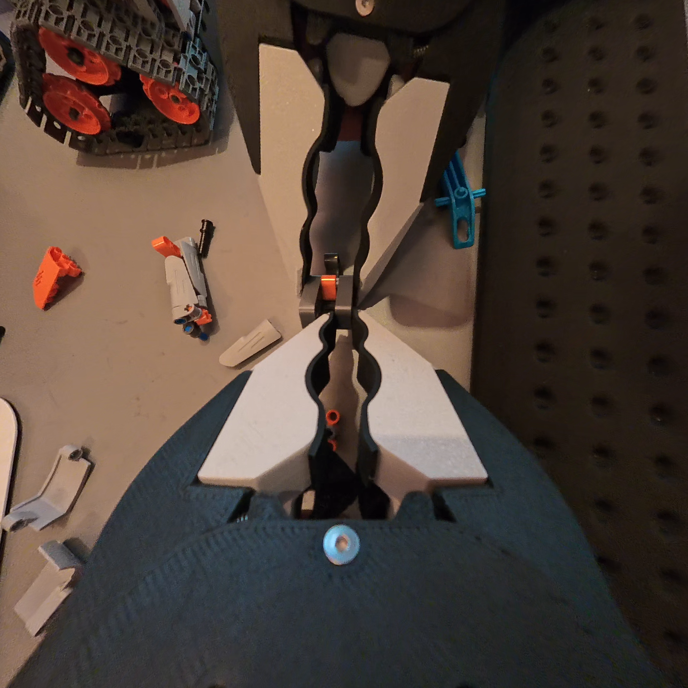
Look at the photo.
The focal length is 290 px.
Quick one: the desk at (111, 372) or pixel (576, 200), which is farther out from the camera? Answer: desk at (111, 372)
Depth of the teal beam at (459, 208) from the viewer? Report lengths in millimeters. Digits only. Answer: 167
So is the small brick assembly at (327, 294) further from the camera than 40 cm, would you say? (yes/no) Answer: no
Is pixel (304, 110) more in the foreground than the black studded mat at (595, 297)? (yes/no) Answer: yes
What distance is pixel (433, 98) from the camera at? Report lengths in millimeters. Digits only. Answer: 107
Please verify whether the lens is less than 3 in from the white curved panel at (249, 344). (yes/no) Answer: no
